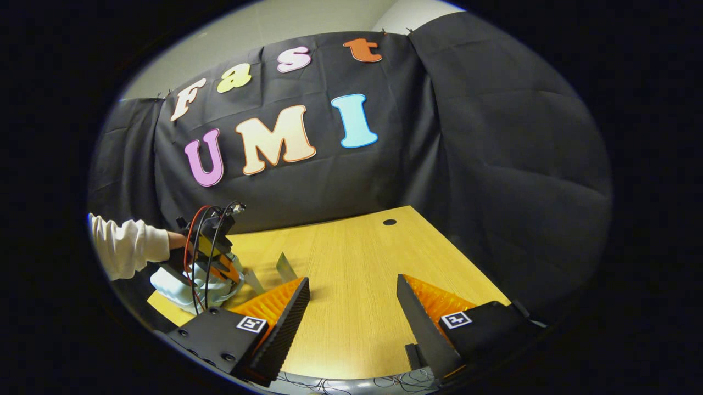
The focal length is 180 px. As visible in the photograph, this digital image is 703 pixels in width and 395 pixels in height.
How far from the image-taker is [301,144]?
2.425ft

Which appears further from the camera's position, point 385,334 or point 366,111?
point 366,111

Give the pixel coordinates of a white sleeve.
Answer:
(126, 243)

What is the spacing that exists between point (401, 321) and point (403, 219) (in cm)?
50.6

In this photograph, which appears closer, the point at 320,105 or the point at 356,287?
the point at 356,287

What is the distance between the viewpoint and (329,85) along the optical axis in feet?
2.251

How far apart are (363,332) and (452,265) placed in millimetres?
278

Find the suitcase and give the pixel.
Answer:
(170, 288)

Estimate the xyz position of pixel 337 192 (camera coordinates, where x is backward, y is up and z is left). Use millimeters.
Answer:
(-815, 64, 69)

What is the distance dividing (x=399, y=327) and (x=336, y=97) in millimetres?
977

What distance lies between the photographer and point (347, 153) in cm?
77.1

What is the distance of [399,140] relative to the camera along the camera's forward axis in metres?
0.777

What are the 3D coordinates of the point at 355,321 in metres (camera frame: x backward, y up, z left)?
(-0.282, -0.268, -0.007)

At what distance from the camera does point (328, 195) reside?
81.4 cm

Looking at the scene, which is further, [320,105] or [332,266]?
[320,105]

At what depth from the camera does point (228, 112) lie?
636 millimetres

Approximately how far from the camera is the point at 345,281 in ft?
1.373

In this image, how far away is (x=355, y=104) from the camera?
72.0 centimetres

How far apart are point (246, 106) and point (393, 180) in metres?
0.888
